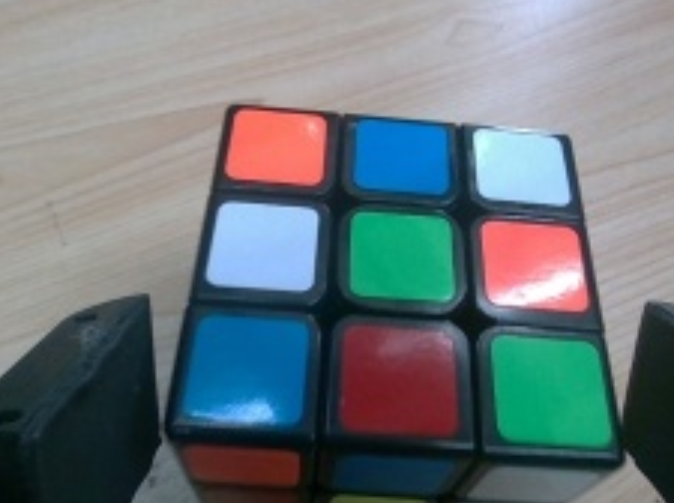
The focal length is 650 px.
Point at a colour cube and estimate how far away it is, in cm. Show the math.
Position in the image: (390, 411)
Opposite edges: (188, 316), (603, 346)
Size in pixels = √((603 - 188)² + (346 - 316)²) = 416 px
True size ≈ 5.1 cm
Distance = focal length × true size / size in pixels = 650 × 5.1 / 416 = 8.0 cm
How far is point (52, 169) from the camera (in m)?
0.17
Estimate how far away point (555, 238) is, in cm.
8.9
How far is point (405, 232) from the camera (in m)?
0.09
